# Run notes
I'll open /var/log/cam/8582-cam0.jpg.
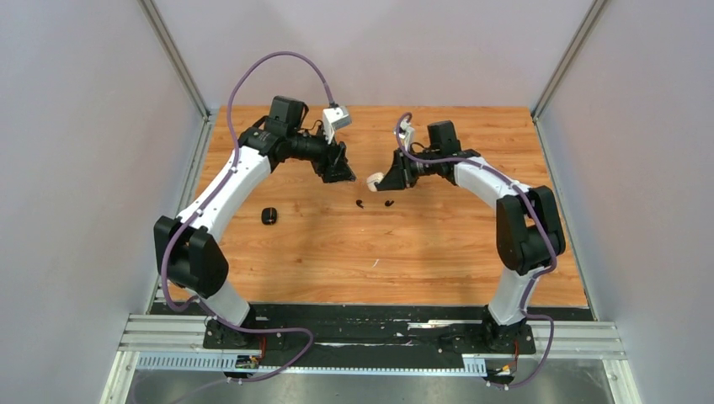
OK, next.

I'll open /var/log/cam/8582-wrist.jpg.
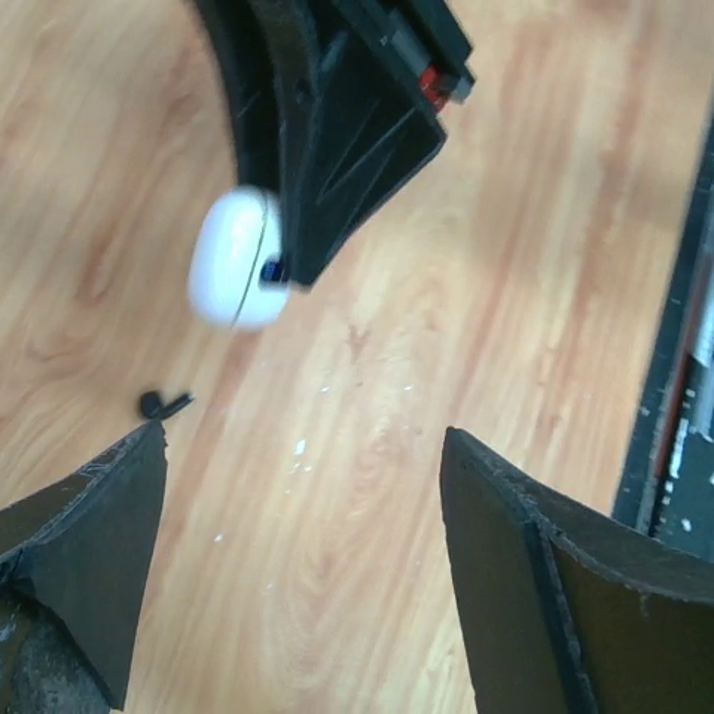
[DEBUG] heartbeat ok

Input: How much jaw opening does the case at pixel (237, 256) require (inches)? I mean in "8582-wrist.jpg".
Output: 1.3
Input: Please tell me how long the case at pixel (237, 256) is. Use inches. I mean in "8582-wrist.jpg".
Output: 2.1
